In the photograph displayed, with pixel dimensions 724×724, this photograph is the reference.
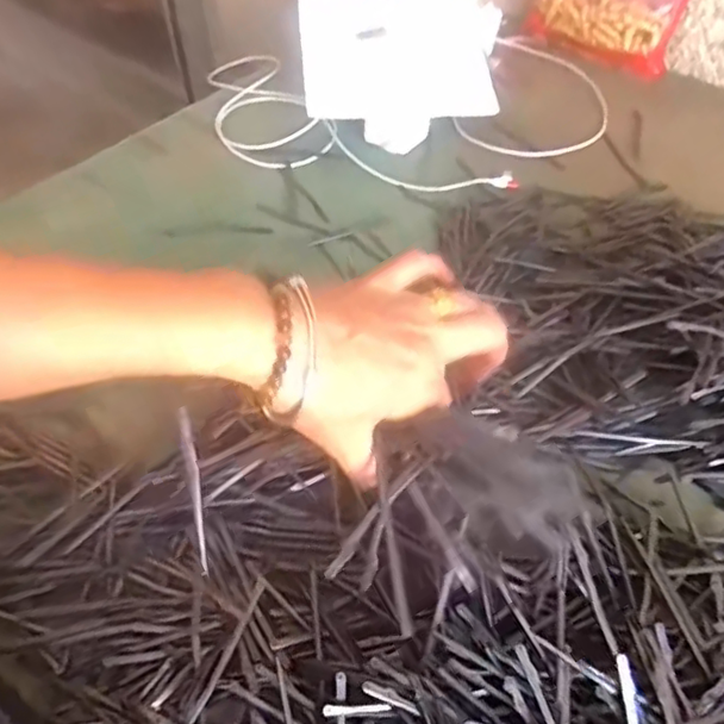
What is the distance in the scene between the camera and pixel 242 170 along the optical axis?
68.3 centimetres

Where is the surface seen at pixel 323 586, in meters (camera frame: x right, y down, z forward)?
(-0.023, 0.132, 0.395)

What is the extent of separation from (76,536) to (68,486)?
37mm

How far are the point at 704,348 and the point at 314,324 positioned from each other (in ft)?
1.04

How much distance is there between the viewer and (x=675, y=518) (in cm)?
42.7

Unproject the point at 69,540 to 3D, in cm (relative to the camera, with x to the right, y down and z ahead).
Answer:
(-17.5, 10.7, 40.5)

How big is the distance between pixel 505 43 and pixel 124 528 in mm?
740

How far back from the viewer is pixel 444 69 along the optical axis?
0.72 metres

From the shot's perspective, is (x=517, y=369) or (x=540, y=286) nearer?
(x=517, y=369)

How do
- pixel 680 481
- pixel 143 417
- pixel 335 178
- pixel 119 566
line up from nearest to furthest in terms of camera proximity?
1. pixel 119 566
2. pixel 680 481
3. pixel 143 417
4. pixel 335 178

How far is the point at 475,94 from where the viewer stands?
70.8 centimetres

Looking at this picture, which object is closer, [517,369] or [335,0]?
[517,369]

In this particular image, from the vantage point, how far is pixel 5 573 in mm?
389

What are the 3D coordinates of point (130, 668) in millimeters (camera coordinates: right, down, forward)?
(-126, 166, 366)

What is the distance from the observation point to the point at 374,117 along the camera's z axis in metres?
0.70

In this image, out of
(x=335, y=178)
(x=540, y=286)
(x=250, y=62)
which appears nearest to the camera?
(x=540, y=286)

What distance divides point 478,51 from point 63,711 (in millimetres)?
695

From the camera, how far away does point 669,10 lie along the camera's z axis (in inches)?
30.16

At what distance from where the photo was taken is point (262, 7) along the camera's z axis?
4.122ft

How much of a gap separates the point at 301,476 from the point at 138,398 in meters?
0.15

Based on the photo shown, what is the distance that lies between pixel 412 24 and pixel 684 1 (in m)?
0.32

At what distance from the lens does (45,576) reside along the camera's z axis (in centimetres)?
39.2
